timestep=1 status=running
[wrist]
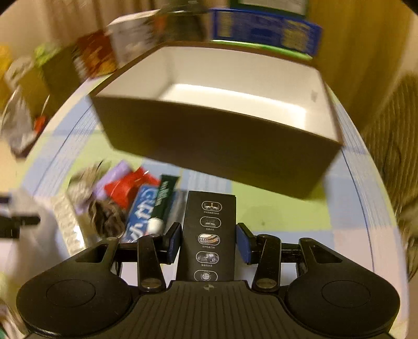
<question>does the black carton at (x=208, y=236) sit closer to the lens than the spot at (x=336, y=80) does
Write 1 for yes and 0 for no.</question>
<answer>1</answer>
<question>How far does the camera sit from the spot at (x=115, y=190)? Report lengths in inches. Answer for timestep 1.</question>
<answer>9.5 inches</answer>
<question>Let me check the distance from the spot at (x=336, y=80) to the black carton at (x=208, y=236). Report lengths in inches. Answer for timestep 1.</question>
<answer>33.2 inches</answer>
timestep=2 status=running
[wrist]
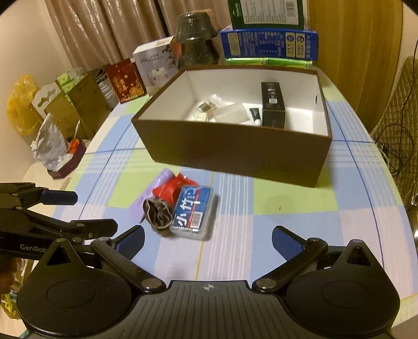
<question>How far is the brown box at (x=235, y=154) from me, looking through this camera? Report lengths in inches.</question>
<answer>12.3 inches</answer>
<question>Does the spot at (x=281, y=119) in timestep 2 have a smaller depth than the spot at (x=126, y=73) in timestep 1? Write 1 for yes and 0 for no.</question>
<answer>0</answer>
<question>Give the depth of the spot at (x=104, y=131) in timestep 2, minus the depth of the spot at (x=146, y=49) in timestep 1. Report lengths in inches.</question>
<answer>4.5 inches</answer>
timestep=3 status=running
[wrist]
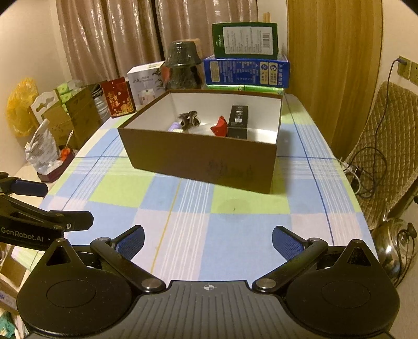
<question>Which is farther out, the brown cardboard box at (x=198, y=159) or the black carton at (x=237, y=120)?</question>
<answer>The black carton</answer>
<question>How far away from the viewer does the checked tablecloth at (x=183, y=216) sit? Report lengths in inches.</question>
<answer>13.8 inches</answer>
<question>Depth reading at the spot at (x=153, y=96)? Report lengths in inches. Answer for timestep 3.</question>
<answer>26.0 inches</answer>
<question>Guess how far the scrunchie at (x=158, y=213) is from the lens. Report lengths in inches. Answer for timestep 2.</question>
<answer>11.4 inches</answer>
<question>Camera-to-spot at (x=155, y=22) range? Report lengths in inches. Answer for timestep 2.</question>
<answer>42.8 inches</answer>
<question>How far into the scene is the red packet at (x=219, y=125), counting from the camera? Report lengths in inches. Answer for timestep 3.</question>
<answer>19.1 inches</answer>
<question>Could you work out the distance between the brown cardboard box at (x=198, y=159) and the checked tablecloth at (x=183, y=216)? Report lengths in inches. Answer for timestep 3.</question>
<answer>4.4 inches</answer>
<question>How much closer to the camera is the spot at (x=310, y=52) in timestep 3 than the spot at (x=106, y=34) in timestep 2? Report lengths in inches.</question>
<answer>19.3 inches</answer>
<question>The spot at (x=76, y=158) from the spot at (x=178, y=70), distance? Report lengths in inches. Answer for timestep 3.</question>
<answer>18.1 inches</answer>
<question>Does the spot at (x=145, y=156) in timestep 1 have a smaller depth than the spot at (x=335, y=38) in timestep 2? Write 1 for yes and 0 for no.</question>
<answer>1</answer>
